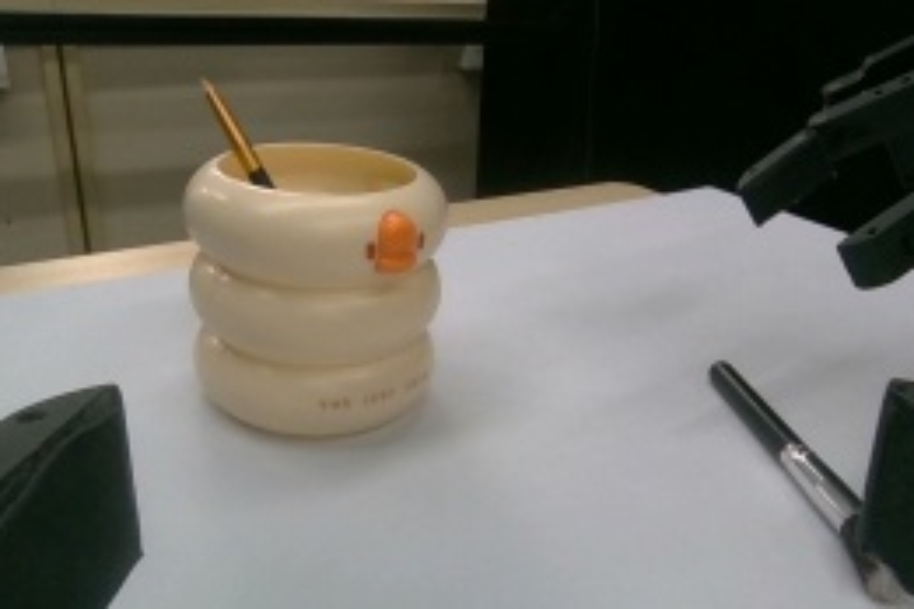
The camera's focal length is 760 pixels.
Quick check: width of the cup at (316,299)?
about 96 mm
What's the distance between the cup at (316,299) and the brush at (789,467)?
about 200 mm
